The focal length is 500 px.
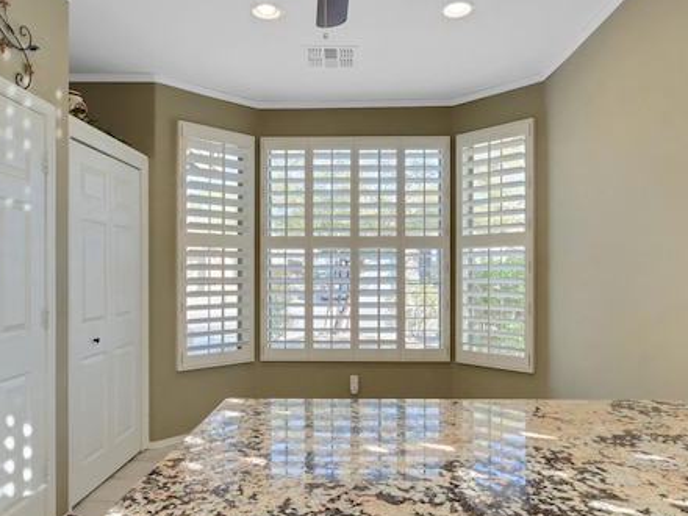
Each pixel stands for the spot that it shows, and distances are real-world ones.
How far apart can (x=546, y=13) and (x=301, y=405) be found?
8.51 feet

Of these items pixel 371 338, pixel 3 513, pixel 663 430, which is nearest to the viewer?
pixel 663 430

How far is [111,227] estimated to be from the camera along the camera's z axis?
10.8ft

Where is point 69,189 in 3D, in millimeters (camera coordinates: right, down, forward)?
(-1491, -370, 2765)

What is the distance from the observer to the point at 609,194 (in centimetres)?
277

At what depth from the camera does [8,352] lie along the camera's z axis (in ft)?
7.39

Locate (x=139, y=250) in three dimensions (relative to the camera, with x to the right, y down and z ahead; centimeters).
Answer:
(-147, -5, 367)

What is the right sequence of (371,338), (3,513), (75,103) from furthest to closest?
(371,338)
(75,103)
(3,513)

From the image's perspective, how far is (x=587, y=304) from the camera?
3.05 metres

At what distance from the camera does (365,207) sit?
14.2ft

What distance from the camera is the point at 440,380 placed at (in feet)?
14.1

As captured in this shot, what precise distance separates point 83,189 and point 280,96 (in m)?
1.85

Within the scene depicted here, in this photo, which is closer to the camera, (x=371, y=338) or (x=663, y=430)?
(x=663, y=430)

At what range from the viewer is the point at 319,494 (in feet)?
2.95

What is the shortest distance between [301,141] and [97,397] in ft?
8.17

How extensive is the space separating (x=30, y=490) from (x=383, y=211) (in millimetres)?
3029

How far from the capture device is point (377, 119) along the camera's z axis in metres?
4.34

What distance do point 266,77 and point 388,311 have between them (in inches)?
83.0

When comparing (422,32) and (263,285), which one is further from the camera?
(263,285)

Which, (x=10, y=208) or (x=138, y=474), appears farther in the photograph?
(x=138, y=474)

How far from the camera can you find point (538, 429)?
1269 mm

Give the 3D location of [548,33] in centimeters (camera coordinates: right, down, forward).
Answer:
(125, -138, 309)

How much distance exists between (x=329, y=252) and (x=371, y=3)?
208 cm
